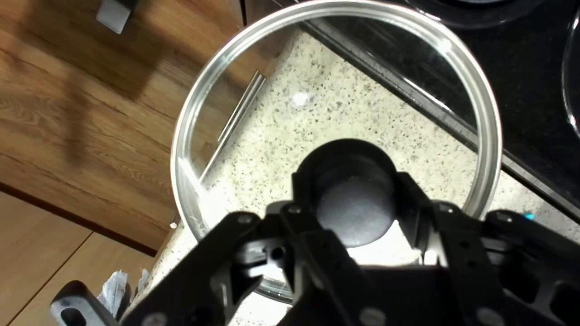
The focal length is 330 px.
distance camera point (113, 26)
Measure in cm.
About 98.5 cm.
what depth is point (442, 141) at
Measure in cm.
About 35.0 cm.
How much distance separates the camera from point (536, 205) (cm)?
About 36.5 cm.
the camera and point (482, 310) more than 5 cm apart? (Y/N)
Y.
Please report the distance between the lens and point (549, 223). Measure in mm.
About 377 mm.
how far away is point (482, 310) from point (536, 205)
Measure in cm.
About 37.2 cm.
